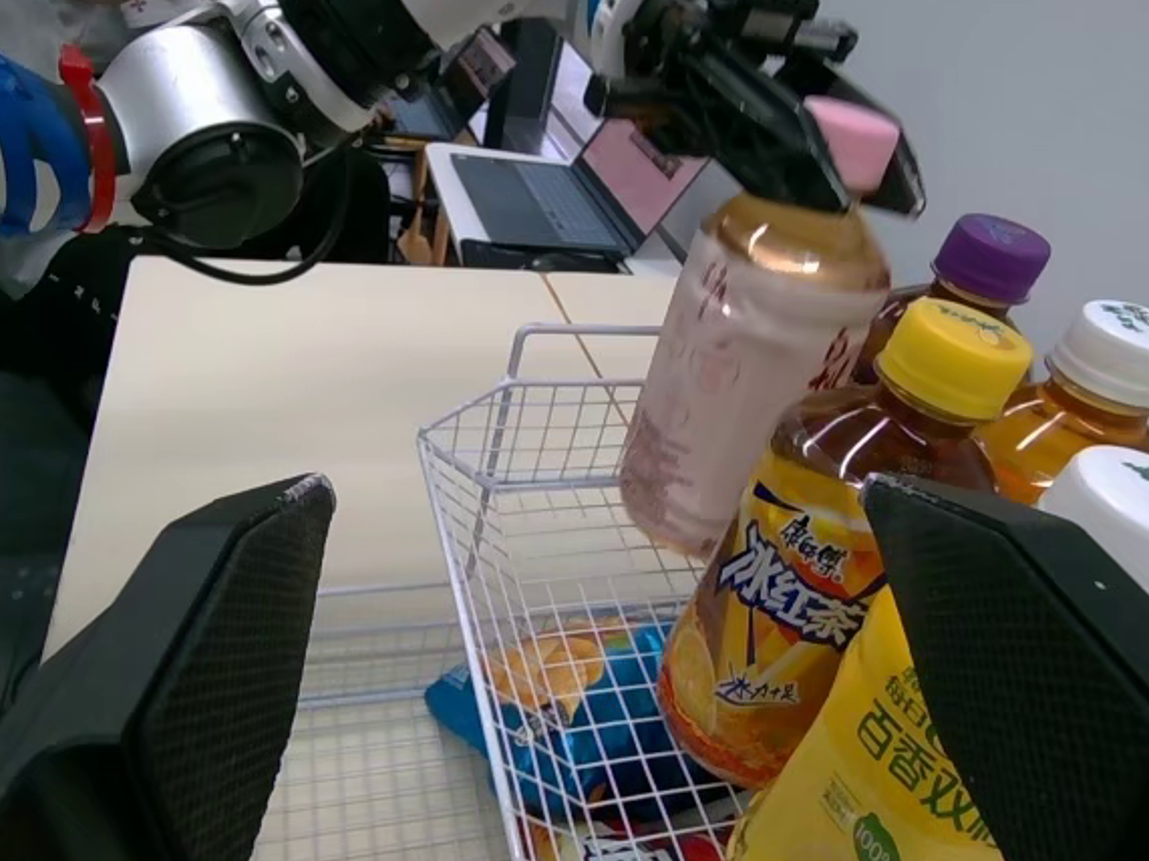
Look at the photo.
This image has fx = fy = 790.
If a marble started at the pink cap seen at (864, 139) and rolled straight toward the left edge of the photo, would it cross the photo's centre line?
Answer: Yes
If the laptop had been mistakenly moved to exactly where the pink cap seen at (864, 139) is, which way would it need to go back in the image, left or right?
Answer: Left
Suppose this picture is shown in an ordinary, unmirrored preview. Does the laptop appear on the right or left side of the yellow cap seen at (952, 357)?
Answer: Left
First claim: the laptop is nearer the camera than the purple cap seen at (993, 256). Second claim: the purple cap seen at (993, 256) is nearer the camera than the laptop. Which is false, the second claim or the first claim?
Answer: The first claim
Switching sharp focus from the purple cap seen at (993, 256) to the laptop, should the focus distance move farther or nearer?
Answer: Farther
